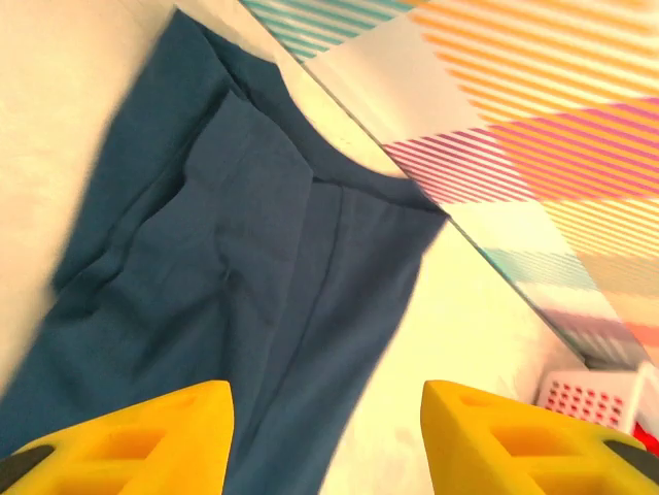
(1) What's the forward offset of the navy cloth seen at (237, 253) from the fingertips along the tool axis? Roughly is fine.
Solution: 0.13 metres
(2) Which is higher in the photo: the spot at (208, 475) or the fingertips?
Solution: the fingertips
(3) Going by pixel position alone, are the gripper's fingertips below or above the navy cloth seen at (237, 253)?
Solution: below
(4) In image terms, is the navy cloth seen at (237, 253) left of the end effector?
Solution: yes
